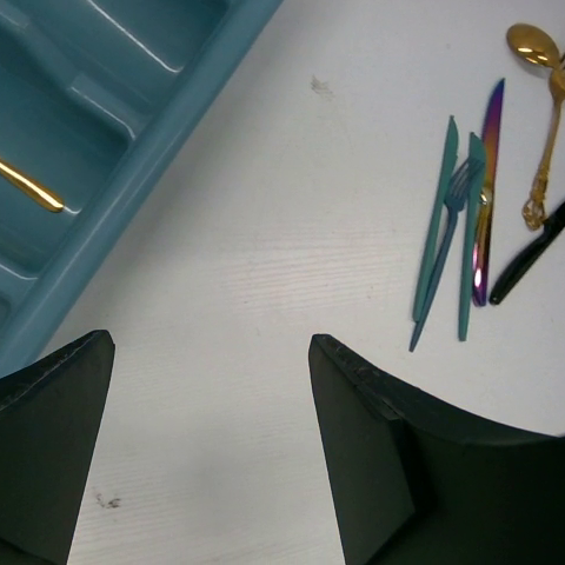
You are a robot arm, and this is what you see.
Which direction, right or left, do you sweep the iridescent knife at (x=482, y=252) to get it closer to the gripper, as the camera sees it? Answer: left
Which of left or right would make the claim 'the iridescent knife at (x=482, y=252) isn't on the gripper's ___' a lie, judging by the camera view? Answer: right
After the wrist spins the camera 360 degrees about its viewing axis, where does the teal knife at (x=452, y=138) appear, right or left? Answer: right
